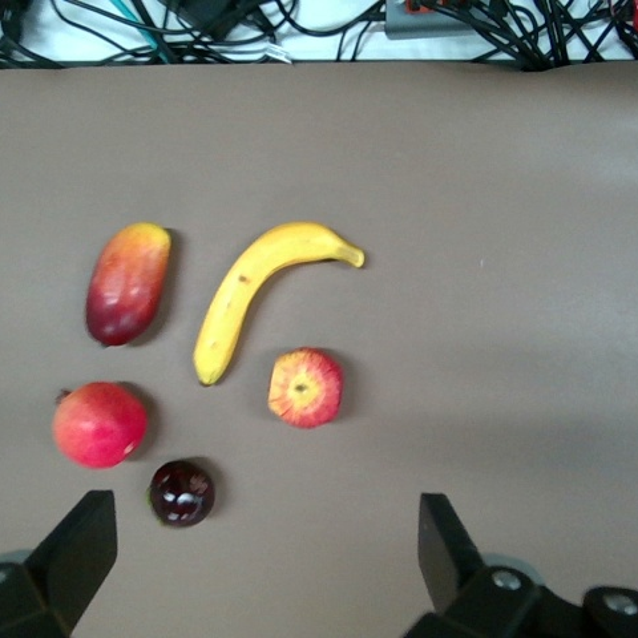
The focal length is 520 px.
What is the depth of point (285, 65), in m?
0.502
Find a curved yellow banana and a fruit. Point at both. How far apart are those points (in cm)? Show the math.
Curved yellow banana: pixel (297, 242), depth: about 46.4 cm
Fruit: pixel (125, 289), depth: about 46.2 cm
Difference across the image: about 15.9 cm
Depth difference = 46.4 - 46.2 = 0.2 cm
Total distance = sqrt(difference across the image^2 + depth difference^2) = sqrt(15.9^2 + 0.2^2) = 15.9 cm
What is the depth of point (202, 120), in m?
0.510
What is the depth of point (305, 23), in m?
0.508
